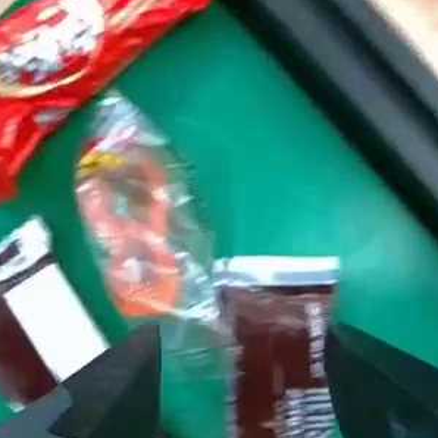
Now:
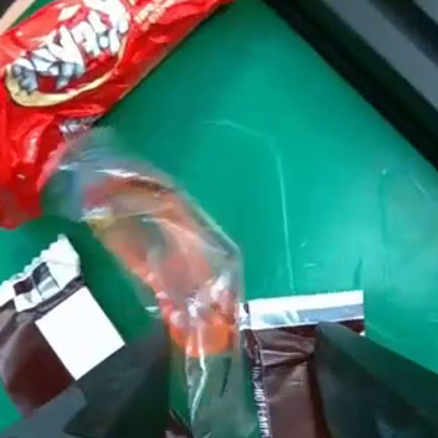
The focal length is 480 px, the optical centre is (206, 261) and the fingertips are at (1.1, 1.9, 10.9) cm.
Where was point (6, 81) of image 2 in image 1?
out of view
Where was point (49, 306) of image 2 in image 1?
[19, 279]
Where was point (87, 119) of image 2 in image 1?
[61, 111]
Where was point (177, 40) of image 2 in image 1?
[147, 44]
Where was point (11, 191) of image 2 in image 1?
out of view
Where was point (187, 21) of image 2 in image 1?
[158, 27]
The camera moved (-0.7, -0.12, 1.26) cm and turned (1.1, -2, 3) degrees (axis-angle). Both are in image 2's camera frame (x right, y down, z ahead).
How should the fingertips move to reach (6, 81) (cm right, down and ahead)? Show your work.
Same point in image 1: out of view, so can't triangulate
Estimated depth ~ 10.1 cm
Right of the camera = (x - centre x) * depth / focal length = (6 - 206) * 10.1 / 480 = -4.2 cm
Down from the camera = (y - centre y) * depth / focal length = (81 - 261) * 10.1 / 480 = -3.8 cm
Offset = (right, down, depth) - fingertips = (-4.2, -3.8, 10.1) - (1.1, 1.9, 10.9) = (-5.3, -5.7, -0.8) cm
If I closed now, would that point be between the fingertips? no
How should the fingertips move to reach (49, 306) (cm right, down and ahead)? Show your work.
Same point in image 1: (19, 279)
Lens distortion: small
Without the rotation = (19, 279) rotated by (-1.1, 2, -3) degrees = (39, 297)
Parallax in x = 39 - 49 = -10 px
Pixels from centre = 39 - 206 = -167 px
Depth = (focal length * move right - pixels from centre * move ahead) / parallax = (480 * (-0.7) - (-167) * 1.26) / (-10) = (-336 - (-210.42)) / (-10) = -125.58 / (-10) = 12.6 cm
Right of the camera = (x - centre x) * depth / focal length = (49 - 206) * 12.6 / 480 = -4.1 cm
Down from the camera = (y - centre y) * depth / focal length = (306 - 261) * 12.6 / 480 = 1.2 cm
Offset = (right, down, depth) - fingertips = (-4.1, 1.2, 12.6) - (1.1, 1.9, 10.9) = (-5.2, -0.7, 1.7) cm
If I closed now, would that point be between the fingertips? no
